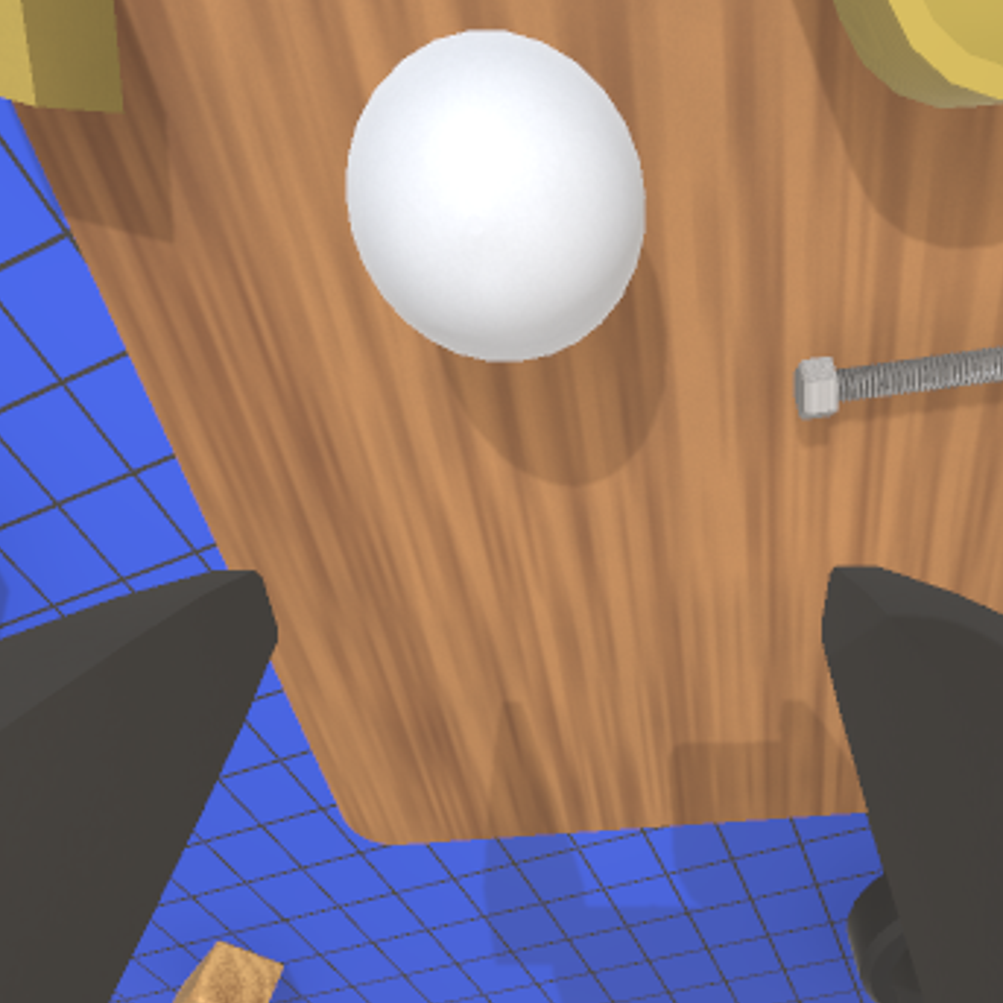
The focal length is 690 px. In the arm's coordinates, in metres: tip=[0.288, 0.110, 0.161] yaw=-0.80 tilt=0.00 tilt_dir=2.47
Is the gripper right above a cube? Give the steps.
Cube: at (7, 45)
Spot straight below the gripper: (579, 397)
Error right in the image ~ -0.092 m
Error up in the image ~ 0.070 m
Image right, in the arm's axes = (cos(yaw), sin(yaw)) = (cos(-0.80), sin(-0.80)) = (0.697, -0.717)
Image up, in the arm's axes = (-sin(yaw), cos(yaw)) = (0.717, 0.697)
Move = error right * image right + error up * image up = -0.092 * (0.697, -0.717) + 0.070 * (0.717, 0.697) = (-0.014, 0.115) m
Target = tip + move = (0.288, 0.110) + (-0.014, 0.115) = (0.274, 0.225) m
Distance to move = sqrt((-0.014)**2 + 0.115**2) = 0.116 m
Lined up (within 0.02 m)? 0.116 >= 0.02, so no
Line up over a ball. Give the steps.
Ball: at (495, 197)
Spot straight below the gripper: (579, 397)
Error right in the image ~ -0.008 m
Error up in the image ~ 0.047 m
Image right, in the arm's axes = (cos(yaw), sin(yaw)) = (cos(-0.80), sin(-0.80)) = (0.697, -0.717)
Image up, in the arm's axes = (-sin(yaw), cos(yaw)) = (0.717, 0.697)
Move = error right * image right + error up * image up = -0.008 * (0.697, -0.717) + 0.047 * (0.717, 0.697) = (0.028, 0.038) m
Target = tip + move = (0.288, 0.110) + (0.028, 0.038) = (0.316, 0.148) m
Distance to move = sqrt(0.028**2 + 0.038**2) = 0.047 m
Lined up before moving (within 0.02 m)? 0.047 >= 0.02, so no
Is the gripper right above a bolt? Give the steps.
Bolt: at (905, 375)
Spot straight below the gripper: (579, 397)
Error right in the image ~ 0.074 m
Error up in the image ~ 0.007 m
Image right, in the arm's axes = (cos(yaw), sin(yaw)) = (cos(-0.80), sin(-0.80)) = (0.697, -0.717)
Image up, in the arm's axes = (-sin(yaw), cos(yaw)) = (0.717, 0.697)
Move = error right * image right + error up * image up = 0.074 * (0.697, -0.717) + 0.007 * (0.717, 0.697) = (0.057, -0.048) m
Target = tip + move = (0.288, 0.110) + (0.057, -0.048) = (0.345, 0.062) m
Distance to move = sqrt(0.057**2 + (-0.048)**2) = 0.075 m
Lined up (within 0.02 m)? 0.075 >= 0.02, so no
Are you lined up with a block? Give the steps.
Block: at (220, 1001)
Spot straight below the gripper: (579, 397)
Error right in the image ~ -0.150 m
Error up in the image ~ -0.233 m
Image right, in the arm's axes = (cos(yaw), sin(yaw)) = (cos(-0.80), sin(-0.80)) = (0.697, -0.717)
Image up, in the arm's axes = (-sin(yaw), cos(yaw)) = (0.717, 0.697)
Move = error right * image right + error up * image up = -0.150 * (0.697, -0.717) + (-0.233) * (0.717, 0.697) = (-0.272, -0.055) m
Target = tip + move = (0.288, 0.110) + (-0.272, -0.055) = (0.016, 0.055) m
Distance to move = sqrt((-0.272)**2 + (-0.055)**2) = 0.278 m
Lined up (within 0.02 m)? 0.278 >= 0.02, so no
